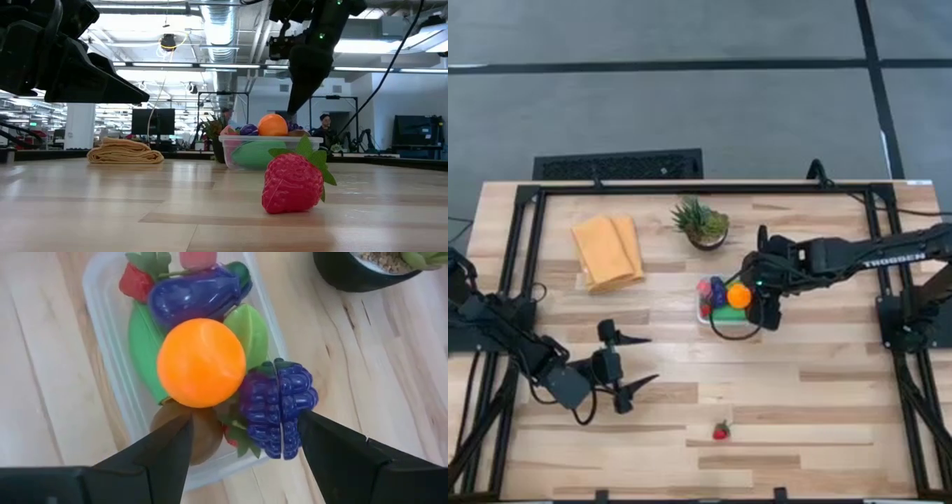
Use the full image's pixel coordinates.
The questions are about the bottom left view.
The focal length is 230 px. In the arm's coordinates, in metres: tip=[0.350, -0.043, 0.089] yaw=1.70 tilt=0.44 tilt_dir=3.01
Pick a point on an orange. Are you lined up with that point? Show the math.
Orange: at (201, 362)
Where the gripper would land: (232, 411)
Offset right in the picture ≈ -0.022 m
Offset up in the picture ≈ 0.028 m
Picture right, in the arm's axes = (cos(yaw), sin(yaw)) = (cos(1.70), sin(1.70)) = (-0.129, 0.992)
Picture up, in the arm's axes = (-sin(yaw), cos(yaw)) = (-0.992, -0.129)
Move = offset right × picture right + offset up × picture up = -0.022 × (-0.129, 0.992) + 0.028 × (-0.992, -0.129) = (-0.025, -0.025) m
Target = tip + move = (0.350, -0.043) + (-0.025, -0.025) = (0.325, -0.068) m
Distance to move = √((-0.025)² + (-0.025)²) = 0.035 m
Lined up (within 0.02 m)? 0.035 ≥ 0.02, so no
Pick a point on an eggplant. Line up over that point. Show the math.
Eggplant: at (197, 295)
Where the gripper would land: (232, 411)
Offset right in the picture ≈ -0.024 m
Offset up in the picture ≈ 0.072 m
Picture right, in the arm's axes = (cos(yaw), sin(yaw)) = (cos(1.70), sin(1.70)) = (-0.129, 0.992)
Picture up, in the arm's axes = (-sin(yaw), cos(yaw)) = (-0.992, -0.129)
Move = offset right × picture right + offset up × picture up = -0.024 × (-0.129, 0.992) + 0.072 × (-0.992, -0.129) = (-0.068, -0.033) m
Target = tip + move = (0.350, -0.043) + (-0.068, -0.033) = (0.282, -0.076) m
Distance to move = √((-0.068)² + (-0.033)²) = 0.076 m
Lined up before moving (within 0.02 m)? 0.076 ≥ 0.02, so no
